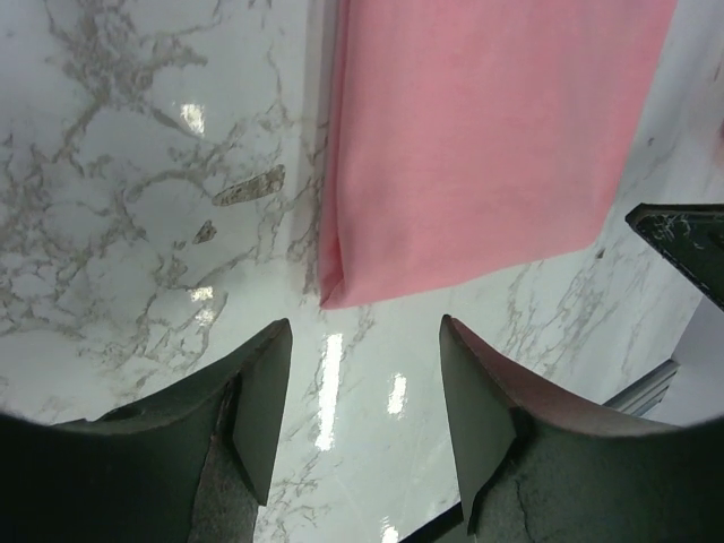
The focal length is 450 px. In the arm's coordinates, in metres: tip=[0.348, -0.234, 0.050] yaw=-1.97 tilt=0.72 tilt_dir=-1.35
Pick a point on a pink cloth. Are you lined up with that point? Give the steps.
Pink cloth: pixel (487, 113)
Going straight down, the gripper lands at: (306, 282)
Error right in the picture ≈ 0.088 m
Error up in the picture ≈ 0.058 m
Picture right, in the arm's axes = (cos(yaw), sin(yaw)) = (cos(-1.97), sin(-1.97)) = (-0.389, -0.921)
Picture up, in the arm's axes = (-sin(yaw), cos(yaw)) = (0.921, -0.389)
Move = error right · picture right + error up · picture up = 0.088 · (-0.389, -0.921) + 0.058 · (0.921, -0.389) = (0.019, -0.104) m
Goal = tip + move = (0.348, -0.234) + (0.019, -0.104) = (0.367, -0.338) m
Length of the move = √(0.019² + (-0.104)²) = 0.106 m
Lined up (within 0.02 m)? 0.106 ≥ 0.02, so no
